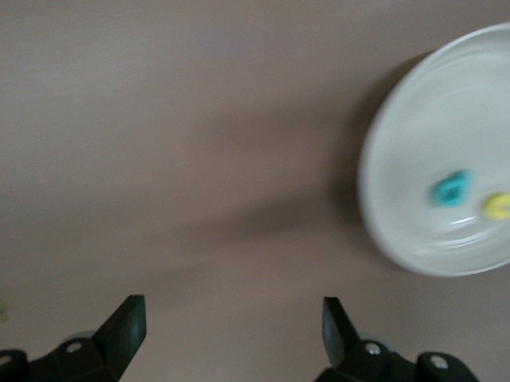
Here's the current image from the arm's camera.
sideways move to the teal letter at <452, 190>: Right by 17.9 cm
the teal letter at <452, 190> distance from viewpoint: 26.2 cm
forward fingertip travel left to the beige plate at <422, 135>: 9.2 cm
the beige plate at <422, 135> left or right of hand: Right
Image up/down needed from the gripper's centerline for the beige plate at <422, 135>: Up
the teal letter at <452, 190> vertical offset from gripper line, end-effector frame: Up by 4.9 cm
